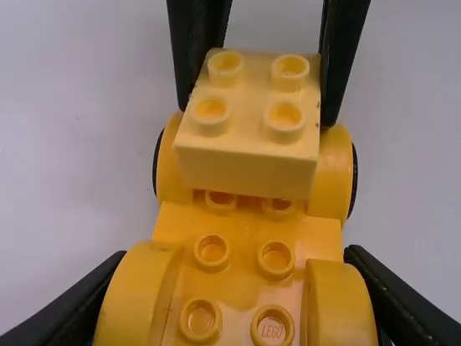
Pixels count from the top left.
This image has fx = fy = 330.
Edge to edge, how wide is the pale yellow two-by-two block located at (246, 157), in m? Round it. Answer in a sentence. From the image, the width of the pale yellow two-by-two block located at (246, 157) is estimated at 0.03 m.
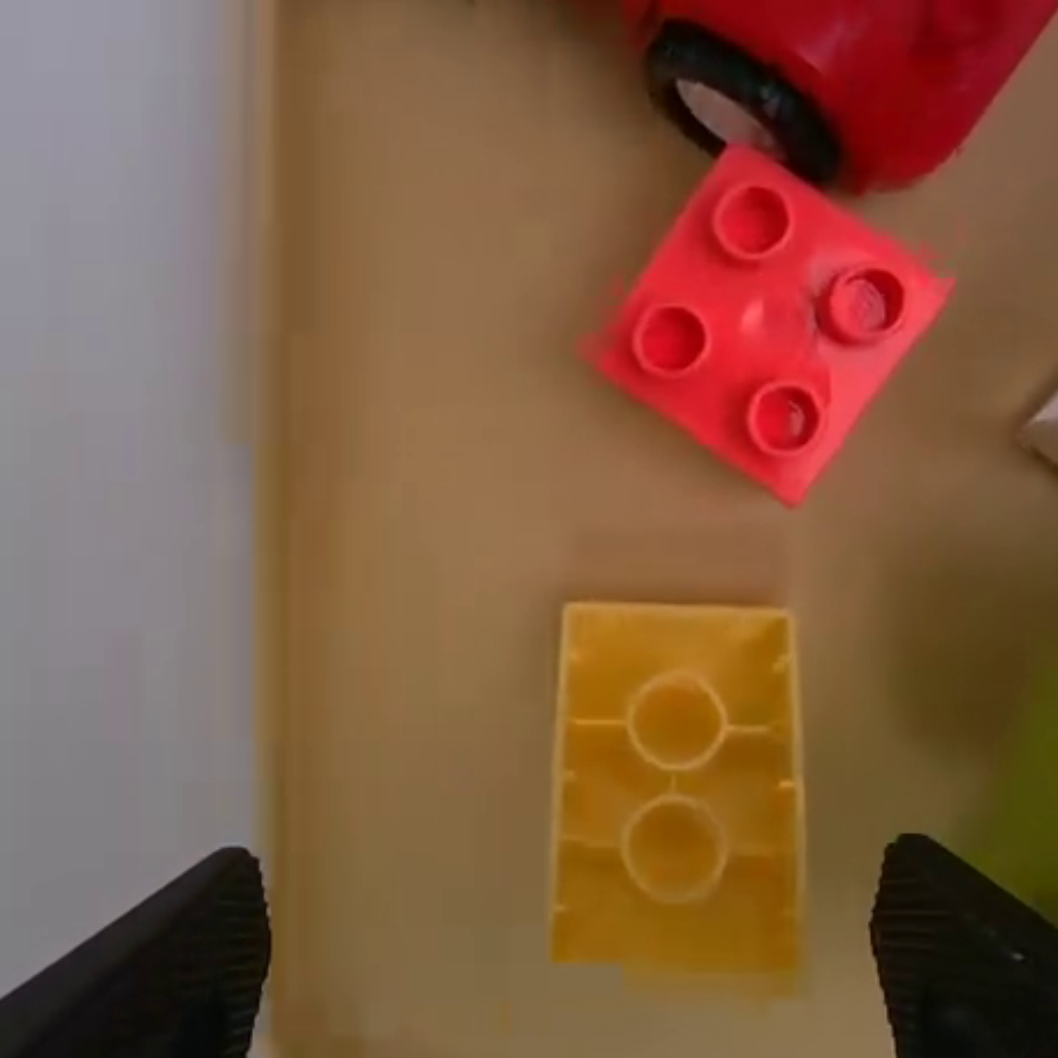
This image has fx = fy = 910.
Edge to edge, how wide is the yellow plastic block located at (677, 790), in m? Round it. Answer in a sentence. From the image, the width of the yellow plastic block located at (677, 790) is estimated at 0.03 m.
